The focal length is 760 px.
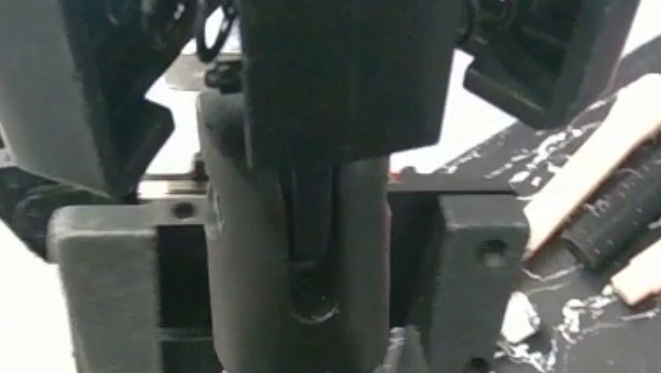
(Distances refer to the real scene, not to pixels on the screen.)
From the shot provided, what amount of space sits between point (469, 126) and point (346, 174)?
2.563 ft

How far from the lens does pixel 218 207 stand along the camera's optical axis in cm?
9.5

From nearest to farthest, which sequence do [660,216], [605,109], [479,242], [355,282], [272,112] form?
[272,112] → [355,282] → [479,242] → [660,216] → [605,109]

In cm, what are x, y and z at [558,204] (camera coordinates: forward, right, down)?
(67.8, 20.2, 1.6)

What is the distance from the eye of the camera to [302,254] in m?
0.094

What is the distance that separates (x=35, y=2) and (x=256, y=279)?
0.042m

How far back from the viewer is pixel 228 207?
0.302 feet

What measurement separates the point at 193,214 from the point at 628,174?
1.957ft

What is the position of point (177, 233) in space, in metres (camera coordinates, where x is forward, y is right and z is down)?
(0.164, -0.033, 0.010)

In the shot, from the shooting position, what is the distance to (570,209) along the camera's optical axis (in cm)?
67.7

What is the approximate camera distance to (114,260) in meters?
0.161

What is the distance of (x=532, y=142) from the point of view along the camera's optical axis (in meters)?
0.786

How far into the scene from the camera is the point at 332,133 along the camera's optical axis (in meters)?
0.076

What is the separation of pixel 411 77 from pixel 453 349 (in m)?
0.127

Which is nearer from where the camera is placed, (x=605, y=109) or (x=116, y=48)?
(x=116, y=48)

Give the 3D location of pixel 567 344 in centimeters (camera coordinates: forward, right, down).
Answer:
(60.5, 19.0, 12.7)

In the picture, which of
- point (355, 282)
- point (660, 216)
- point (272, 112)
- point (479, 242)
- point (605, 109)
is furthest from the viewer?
point (605, 109)

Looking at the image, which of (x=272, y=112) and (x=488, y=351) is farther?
(x=488, y=351)

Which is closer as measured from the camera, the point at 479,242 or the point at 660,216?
the point at 479,242

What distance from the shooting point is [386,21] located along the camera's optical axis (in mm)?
70

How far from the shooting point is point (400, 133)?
77 millimetres

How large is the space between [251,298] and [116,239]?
0.231 feet
